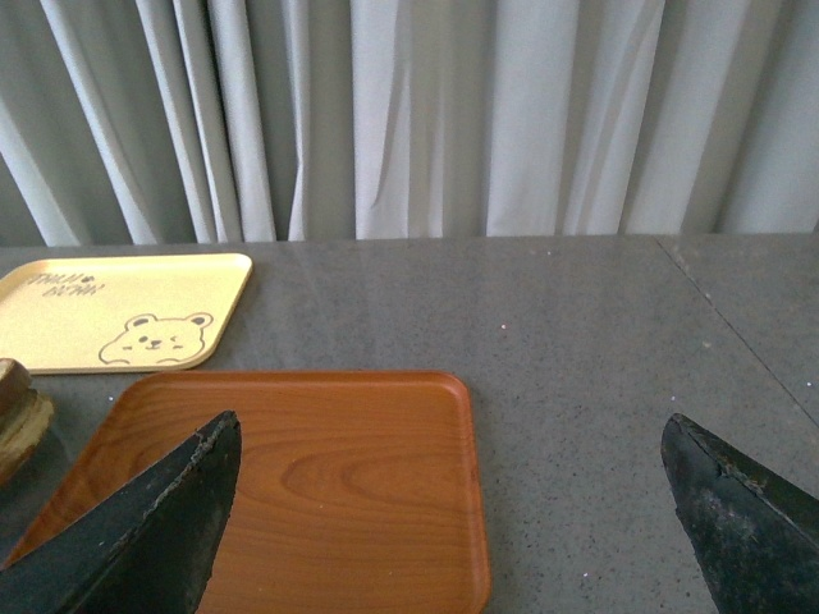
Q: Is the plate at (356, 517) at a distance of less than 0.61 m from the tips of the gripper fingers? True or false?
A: True.
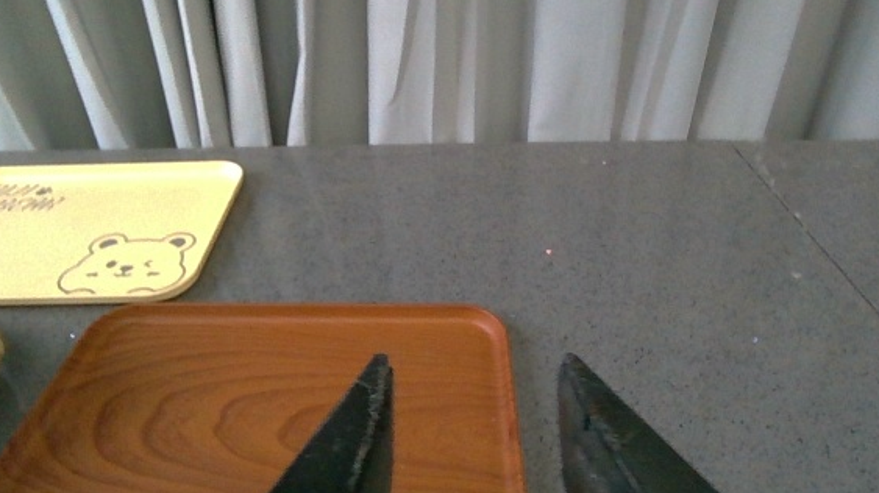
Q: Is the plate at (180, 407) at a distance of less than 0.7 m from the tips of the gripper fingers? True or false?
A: True.
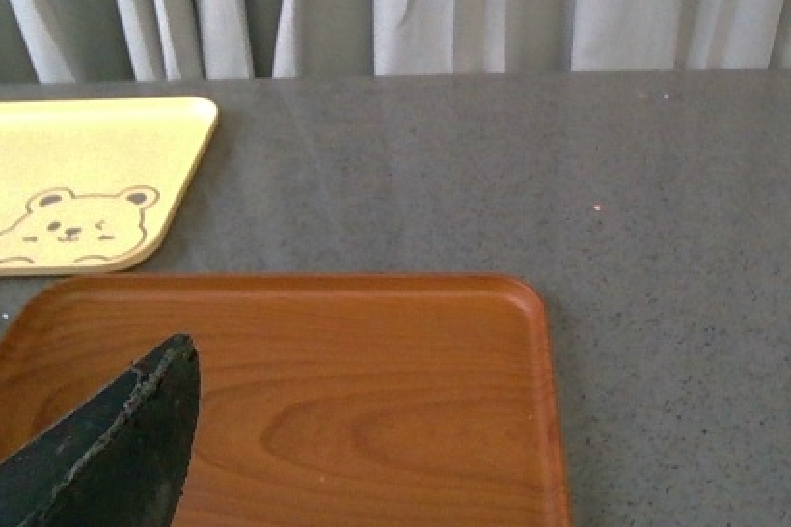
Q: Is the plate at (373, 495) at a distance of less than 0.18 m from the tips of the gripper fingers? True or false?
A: False.
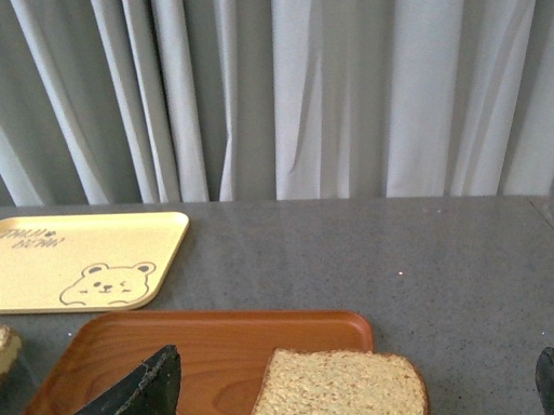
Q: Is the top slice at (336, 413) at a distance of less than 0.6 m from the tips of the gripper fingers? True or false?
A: True.
